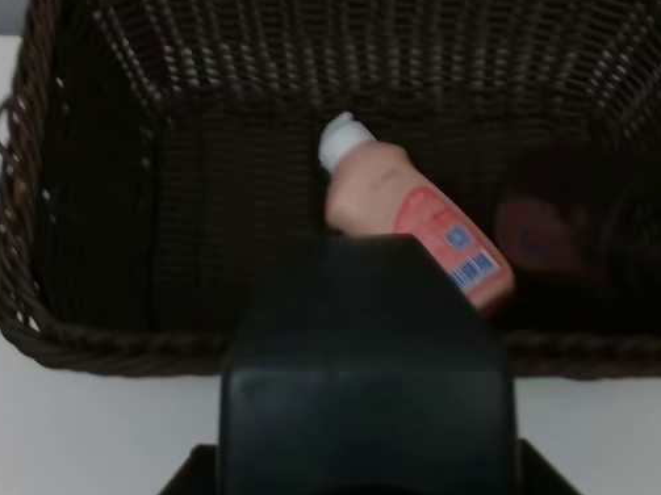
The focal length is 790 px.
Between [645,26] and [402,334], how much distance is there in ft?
1.071

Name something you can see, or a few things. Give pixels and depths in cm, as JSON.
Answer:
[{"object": "dark brown basket", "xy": [38, 332], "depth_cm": 27.6}, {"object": "dark grey pump dispenser", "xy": [367, 397], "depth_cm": 9.4}, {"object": "pink bottle", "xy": [413, 222], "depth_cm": 34.3}]

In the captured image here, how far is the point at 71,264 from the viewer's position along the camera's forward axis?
1.088ft

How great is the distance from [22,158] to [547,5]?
241mm

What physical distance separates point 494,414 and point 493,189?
12.32 inches

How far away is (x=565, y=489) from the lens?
94 millimetres

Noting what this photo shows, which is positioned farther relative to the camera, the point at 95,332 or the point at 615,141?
the point at 615,141

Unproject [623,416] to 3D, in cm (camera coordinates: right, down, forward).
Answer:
(12.4, 7.2, 33.6)

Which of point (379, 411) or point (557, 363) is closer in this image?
point (379, 411)

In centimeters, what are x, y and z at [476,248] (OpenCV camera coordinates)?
(6.2, 0.1, 33.9)

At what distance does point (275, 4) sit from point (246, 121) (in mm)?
65

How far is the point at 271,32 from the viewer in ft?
1.282

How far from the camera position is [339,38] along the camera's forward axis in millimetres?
392

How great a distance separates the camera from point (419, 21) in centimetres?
38.2

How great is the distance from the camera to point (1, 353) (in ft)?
1.136

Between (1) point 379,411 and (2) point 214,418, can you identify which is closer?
(1) point 379,411

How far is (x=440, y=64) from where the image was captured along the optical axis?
40.1 cm

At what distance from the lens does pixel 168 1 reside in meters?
0.378
